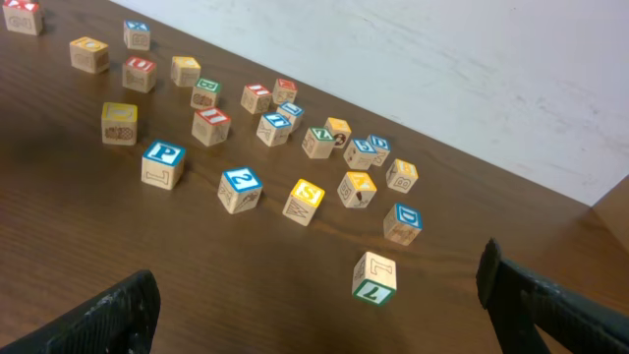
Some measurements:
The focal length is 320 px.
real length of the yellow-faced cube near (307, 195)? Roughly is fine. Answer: ~41 millimetres
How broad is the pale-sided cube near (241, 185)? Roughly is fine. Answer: ~43 millimetres
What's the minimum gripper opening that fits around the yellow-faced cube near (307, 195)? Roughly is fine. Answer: ~28 millimetres
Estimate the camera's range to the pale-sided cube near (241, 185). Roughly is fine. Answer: ~297 millimetres
